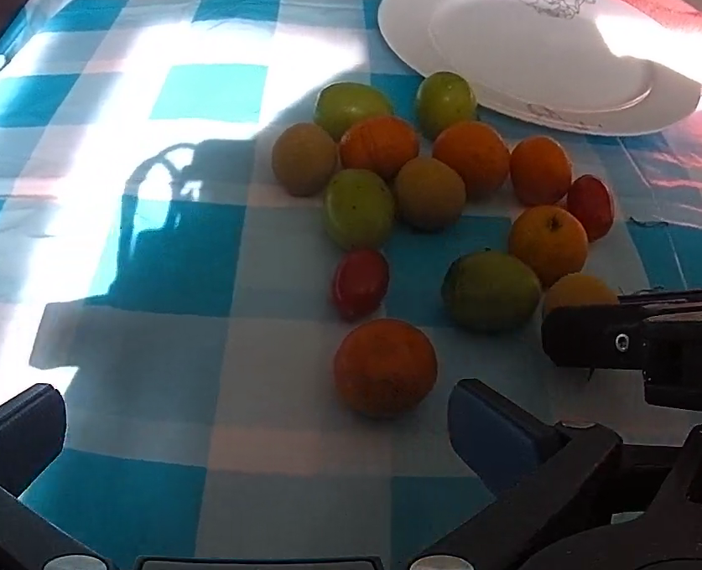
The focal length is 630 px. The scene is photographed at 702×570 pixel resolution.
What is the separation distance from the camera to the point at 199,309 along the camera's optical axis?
220 millimetres

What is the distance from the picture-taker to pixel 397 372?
0.185 meters

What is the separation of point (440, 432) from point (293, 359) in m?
0.055

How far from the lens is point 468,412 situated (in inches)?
5.31

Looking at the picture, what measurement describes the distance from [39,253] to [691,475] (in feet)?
0.773

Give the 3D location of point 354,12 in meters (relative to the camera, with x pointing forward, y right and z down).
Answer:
(0.386, 0.006, -0.179)

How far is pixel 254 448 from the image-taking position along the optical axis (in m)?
0.190

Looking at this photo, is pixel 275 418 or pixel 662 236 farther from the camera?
pixel 662 236

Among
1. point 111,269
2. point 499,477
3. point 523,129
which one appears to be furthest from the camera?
point 523,129

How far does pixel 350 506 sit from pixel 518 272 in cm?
9.6

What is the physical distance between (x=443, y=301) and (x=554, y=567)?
164 mm

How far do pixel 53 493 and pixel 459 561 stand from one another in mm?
150

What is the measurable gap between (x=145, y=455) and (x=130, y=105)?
19.4cm

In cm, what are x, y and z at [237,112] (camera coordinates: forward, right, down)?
(29.7, -5.5, -8.5)

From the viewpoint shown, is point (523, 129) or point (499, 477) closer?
point (499, 477)

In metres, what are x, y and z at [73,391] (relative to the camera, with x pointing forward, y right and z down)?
(0.195, -0.093, 0.038)

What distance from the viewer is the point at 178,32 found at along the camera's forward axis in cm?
35.4

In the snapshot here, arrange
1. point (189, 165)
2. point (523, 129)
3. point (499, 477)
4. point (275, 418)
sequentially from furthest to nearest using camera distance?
point (523, 129), point (189, 165), point (275, 418), point (499, 477)

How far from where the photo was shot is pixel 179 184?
0.260 metres

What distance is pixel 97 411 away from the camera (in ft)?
0.627

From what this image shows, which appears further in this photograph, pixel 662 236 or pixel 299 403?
pixel 662 236

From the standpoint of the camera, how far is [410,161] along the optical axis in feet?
0.806

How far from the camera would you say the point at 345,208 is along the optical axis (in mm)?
229
